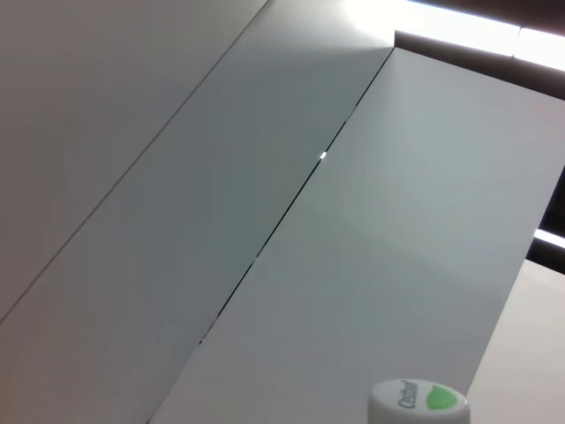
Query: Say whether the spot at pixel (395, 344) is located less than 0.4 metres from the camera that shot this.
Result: no
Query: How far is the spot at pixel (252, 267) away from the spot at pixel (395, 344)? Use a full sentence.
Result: Taking depth into account, the spot at pixel (252, 267) and the spot at pixel (395, 344) are 26.7 centimetres apart.
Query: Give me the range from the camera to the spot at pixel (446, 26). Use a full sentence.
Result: The estimated depth of the spot at pixel (446, 26) from the camera is 246.1 centimetres.
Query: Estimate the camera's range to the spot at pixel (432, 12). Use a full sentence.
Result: The estimated depth of the spot at pixel (432, 12) from the camera is 243.4 centimetres.
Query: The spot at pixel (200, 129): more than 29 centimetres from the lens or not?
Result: yes
